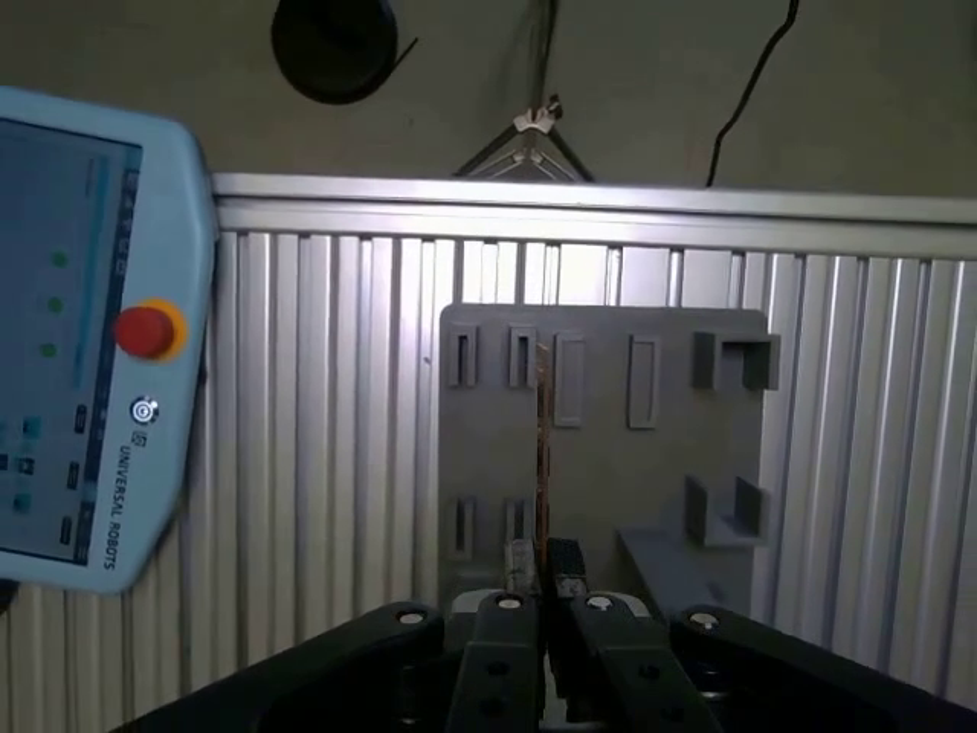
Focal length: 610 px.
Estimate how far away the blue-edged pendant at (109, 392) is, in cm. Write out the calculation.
Actual size: about 29.3 cm
Edge pixels: (109, 107), (109, 593)
Apparent size = 593 - 107 = 486 px
Distance = focal length * actual size / apparent size = 610 * 29.3 / 486 = 36.8 cm
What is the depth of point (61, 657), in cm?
41.3
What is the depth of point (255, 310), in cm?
38.8
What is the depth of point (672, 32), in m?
1.140
